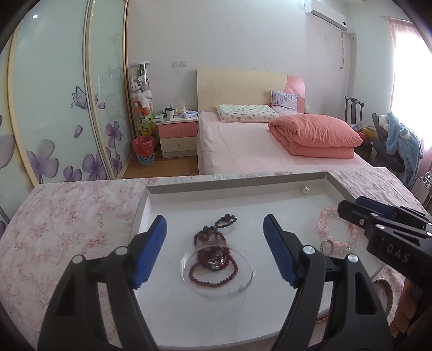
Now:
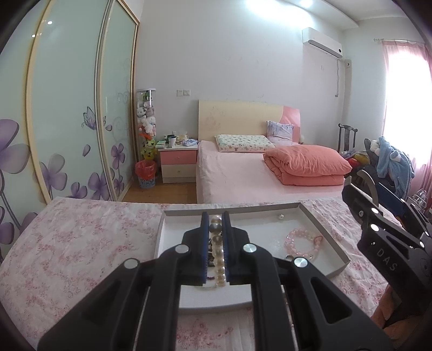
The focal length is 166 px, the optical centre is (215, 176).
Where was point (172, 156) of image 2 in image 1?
[170, 129]
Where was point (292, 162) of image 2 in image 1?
[301, 131]
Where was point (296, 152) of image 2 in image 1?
[304, 121]
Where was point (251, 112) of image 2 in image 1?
[253, 81]
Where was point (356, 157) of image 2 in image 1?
[363, 131]
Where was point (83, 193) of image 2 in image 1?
[77, 177]
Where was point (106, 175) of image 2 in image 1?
[101, 155]
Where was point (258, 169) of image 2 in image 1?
[263, 139]
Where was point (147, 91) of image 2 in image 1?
[141, 65]
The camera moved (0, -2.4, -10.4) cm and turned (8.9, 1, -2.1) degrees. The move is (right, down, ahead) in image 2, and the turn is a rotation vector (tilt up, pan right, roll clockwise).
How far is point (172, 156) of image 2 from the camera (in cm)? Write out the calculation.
Same point in image 1: (170, 129)
Lens distortion: small
Corrected for the turn = (170, 129) rotated by (-8.9, -1, 2.1) degrees = (170, 154)
Disparity in x = 170 − 172 = -2 px, too small to triangulate
Estimated depth ≈ 187.7 cm
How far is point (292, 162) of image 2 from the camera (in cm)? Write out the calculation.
Same point in image 1: (301, 131)
Lens distortion: too large to triangulate
Estimated depth ≈ 109.8 cm
